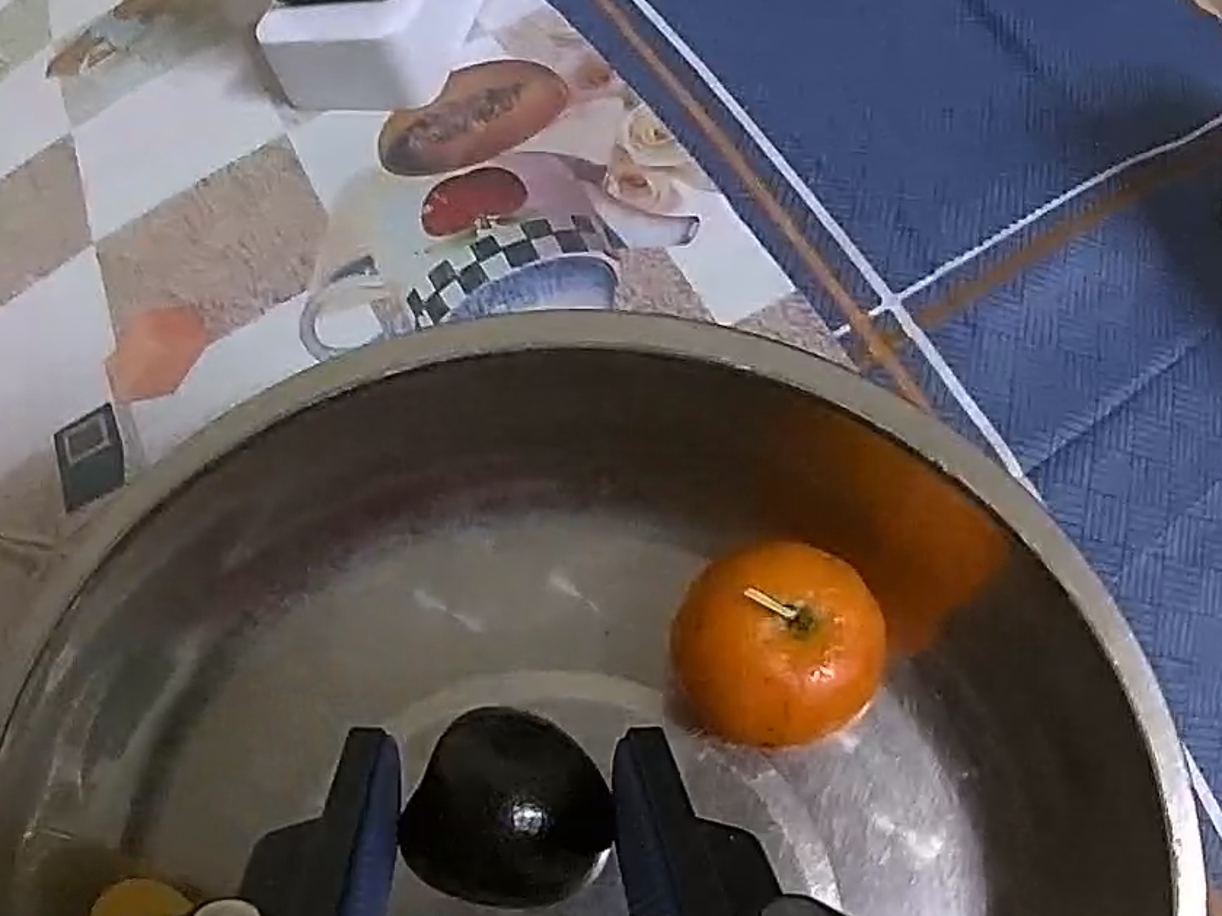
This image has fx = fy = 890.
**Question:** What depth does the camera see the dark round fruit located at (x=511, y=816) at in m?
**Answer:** 0.114

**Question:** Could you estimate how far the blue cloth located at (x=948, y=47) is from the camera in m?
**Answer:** 0.201

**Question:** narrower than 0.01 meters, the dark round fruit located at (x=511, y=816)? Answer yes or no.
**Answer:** no

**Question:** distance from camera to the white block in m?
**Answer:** 0.212

